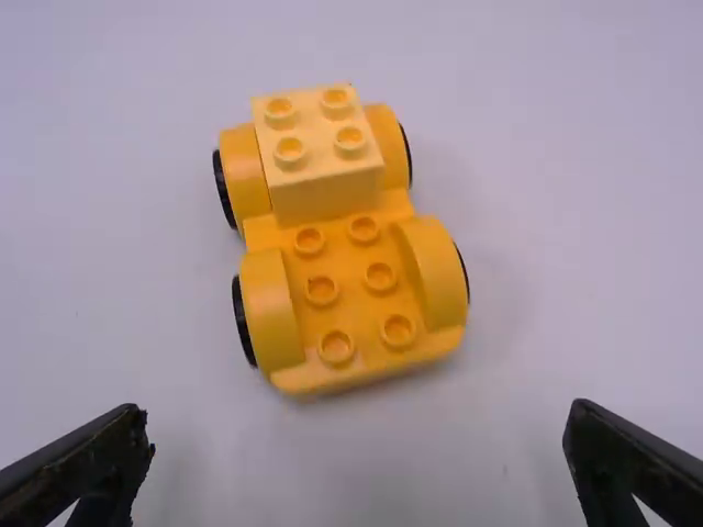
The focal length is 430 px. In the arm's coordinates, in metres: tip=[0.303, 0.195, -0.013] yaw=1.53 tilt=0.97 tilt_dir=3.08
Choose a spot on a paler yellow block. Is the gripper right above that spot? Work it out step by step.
Paler yellow block: at (319, 143)
Where the gripper would land: (353, 443)
Gap right in the image ≈ -0.010 m
Gap up in the image ≈ 0.072 m
Image right, in the arm's axes = (cos(yaw), sin(yaw)) = (cos(1.53), sin(1.53)) = (0.041, 0.999)
Image up, in the arm's axes = (-sin(yaw), cos(yaw)) = (-0.999, 0.041)
Move = gap right × image right + gap up × image up = -0.010 × (0.041, 0.999) + 0.072 × (-0.999, 0.041) = (-0.072, -0.007) m
Goal = tip + move = (0.303, 0.195) + (-0.072, -0.007) = (0.231, 0.188) m
Distance to move = √((-0.072)² + (-0.007)²) = 0.072 m
Lined up (within 0.02 m)? 0.072 ≥ 0.02, so no
